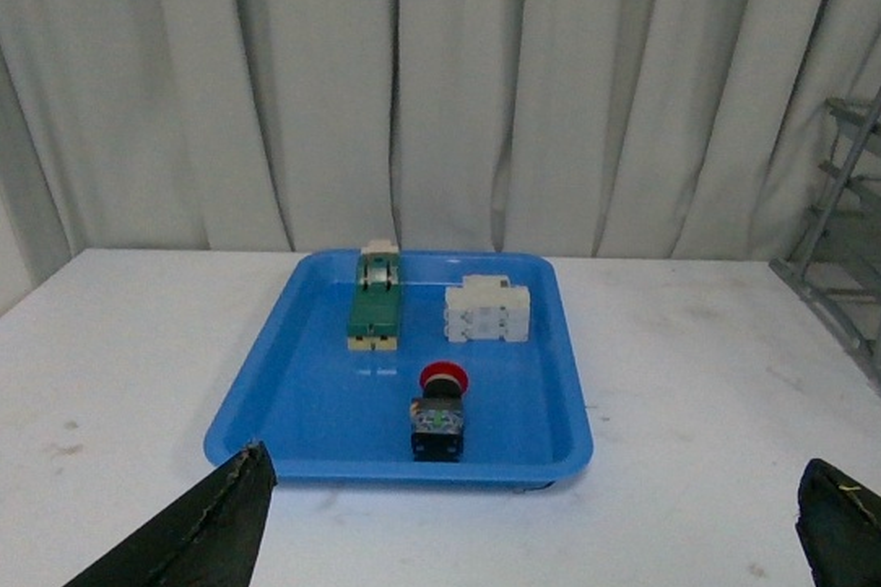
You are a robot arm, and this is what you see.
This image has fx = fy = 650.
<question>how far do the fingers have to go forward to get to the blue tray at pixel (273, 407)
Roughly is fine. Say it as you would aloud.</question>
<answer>thirty-three centimetres</answer>
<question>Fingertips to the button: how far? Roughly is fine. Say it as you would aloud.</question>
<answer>thirty-seven centimetres</answer>
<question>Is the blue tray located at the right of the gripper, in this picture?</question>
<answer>no</answer>
